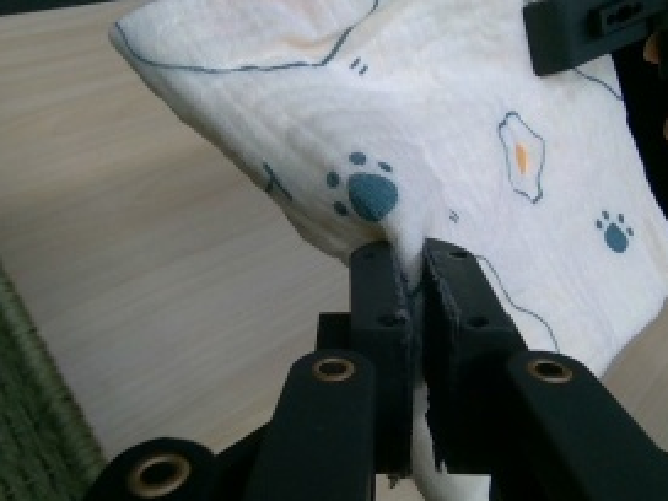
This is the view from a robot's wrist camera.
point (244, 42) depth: 120 millimetres
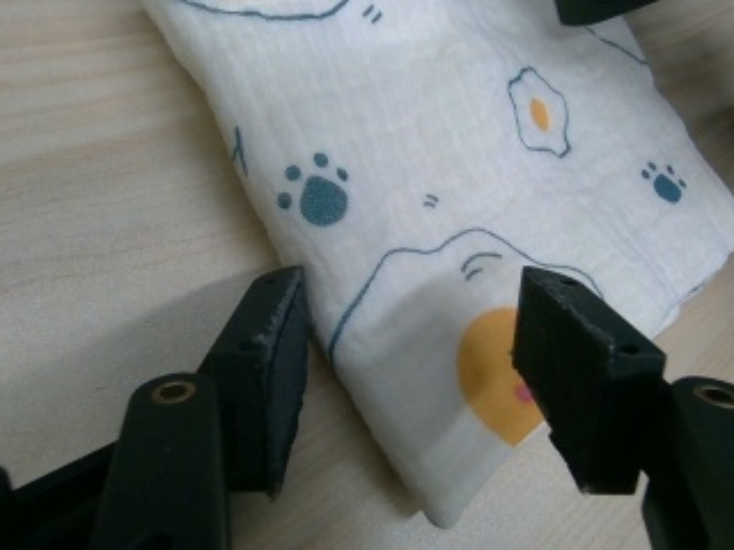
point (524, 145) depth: 139 millimetres
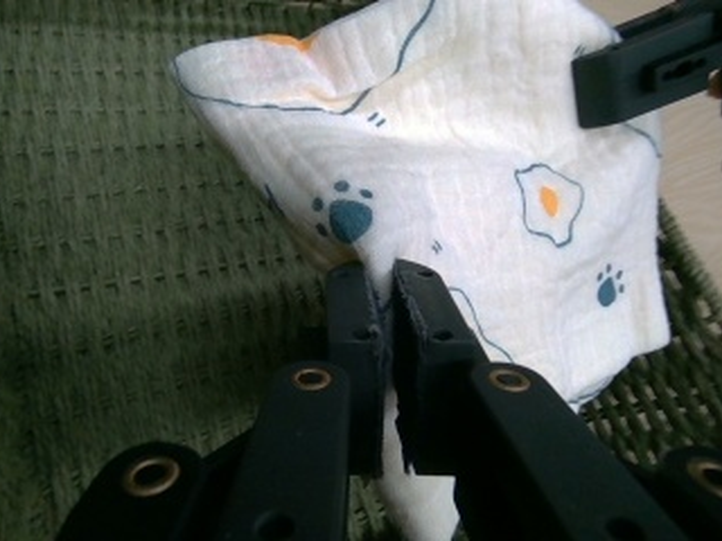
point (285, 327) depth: 247 millimetres
